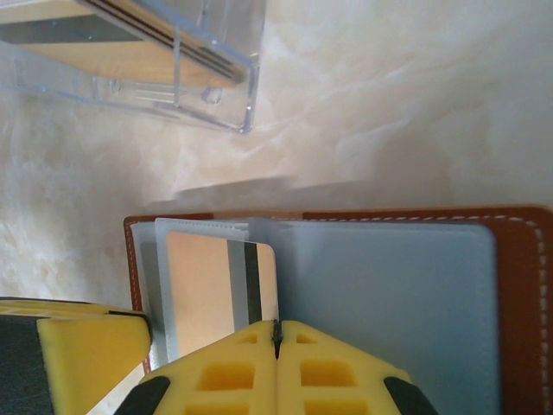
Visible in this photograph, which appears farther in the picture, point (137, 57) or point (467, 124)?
point (137, 57)

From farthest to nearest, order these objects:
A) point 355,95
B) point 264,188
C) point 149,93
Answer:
point 149,93 > point 264,188 > point 355,95

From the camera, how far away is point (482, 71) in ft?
0.246

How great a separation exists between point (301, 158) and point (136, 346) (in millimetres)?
94

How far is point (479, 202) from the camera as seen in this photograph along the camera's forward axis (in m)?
0.079

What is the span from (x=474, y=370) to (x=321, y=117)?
0.241 ft

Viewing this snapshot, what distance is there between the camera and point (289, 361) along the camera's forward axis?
6.8cm

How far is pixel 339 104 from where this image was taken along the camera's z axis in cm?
9.6

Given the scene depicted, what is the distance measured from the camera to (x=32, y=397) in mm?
101

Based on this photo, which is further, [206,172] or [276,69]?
[206,172]

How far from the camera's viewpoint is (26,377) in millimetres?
101

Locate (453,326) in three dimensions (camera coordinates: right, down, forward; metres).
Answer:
(0.039, 0.025, 0.075)

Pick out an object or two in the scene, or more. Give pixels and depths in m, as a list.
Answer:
- card (203, 294): 0.117 m

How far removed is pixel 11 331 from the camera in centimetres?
10.2

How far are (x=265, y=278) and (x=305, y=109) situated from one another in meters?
0.051

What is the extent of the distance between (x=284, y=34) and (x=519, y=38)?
60 mm

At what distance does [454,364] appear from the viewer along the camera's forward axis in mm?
75

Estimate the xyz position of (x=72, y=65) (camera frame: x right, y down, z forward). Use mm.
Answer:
(-85, -60, 139)
